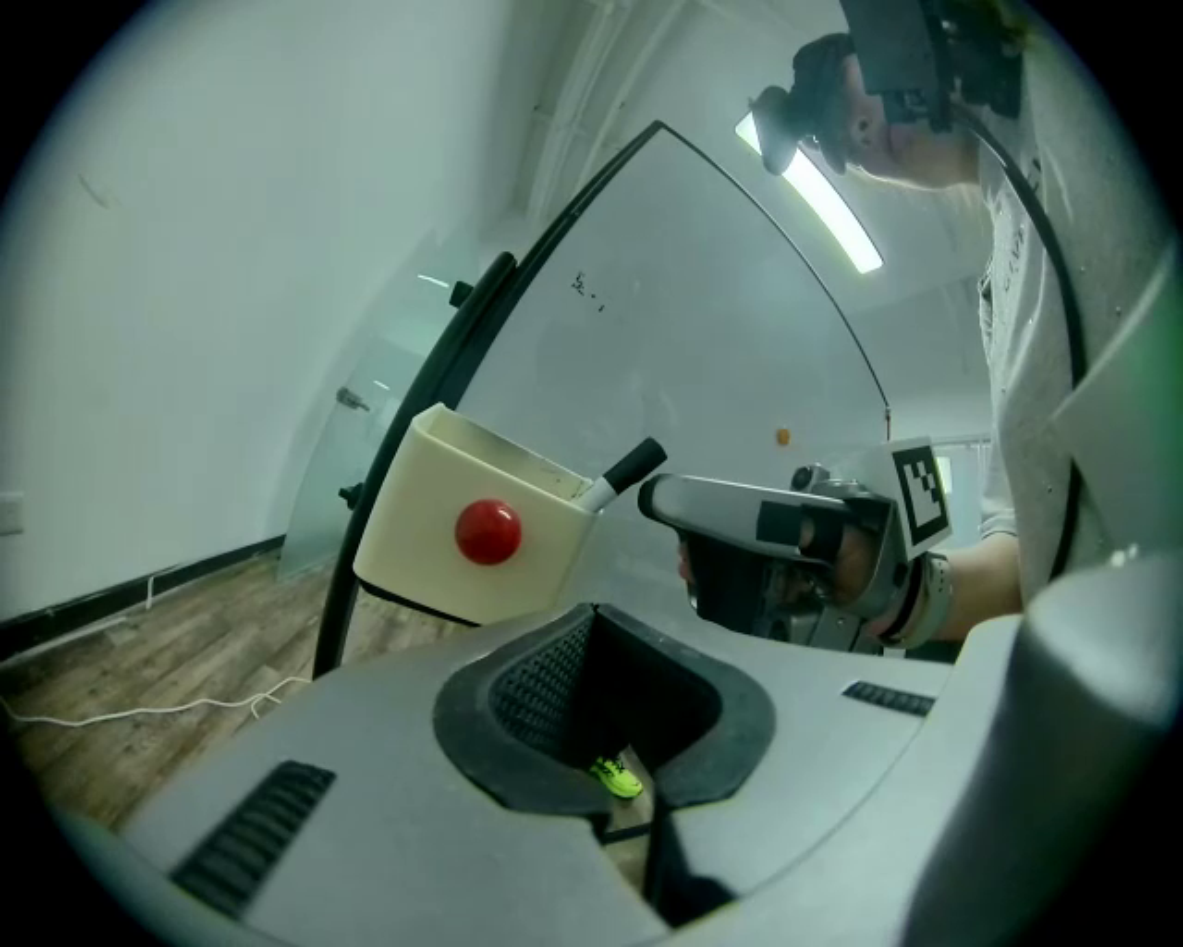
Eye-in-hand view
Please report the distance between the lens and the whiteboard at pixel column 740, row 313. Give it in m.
Its depth is about 0.379 m.
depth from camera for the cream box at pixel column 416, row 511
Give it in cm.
Roughly 12.3 cm from the viewpoint.
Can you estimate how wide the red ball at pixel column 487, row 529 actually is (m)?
Around 0.029 m, I'd say.
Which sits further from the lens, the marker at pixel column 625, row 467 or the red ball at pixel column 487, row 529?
The farther one is the marker.
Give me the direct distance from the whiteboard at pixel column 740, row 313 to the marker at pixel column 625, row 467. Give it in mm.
Estimated: 392 mm.
